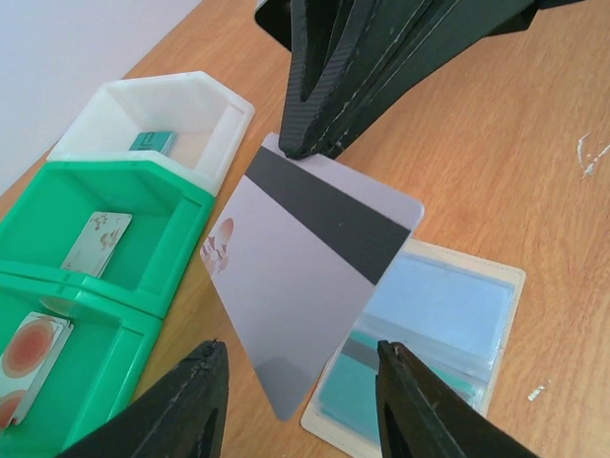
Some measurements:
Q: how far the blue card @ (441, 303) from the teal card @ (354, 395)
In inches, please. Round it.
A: About 3 in
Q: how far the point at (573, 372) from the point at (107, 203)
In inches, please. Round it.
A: About 17 in
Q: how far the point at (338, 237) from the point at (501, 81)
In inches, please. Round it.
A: About 15 in
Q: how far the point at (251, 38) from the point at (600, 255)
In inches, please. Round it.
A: About 20 in
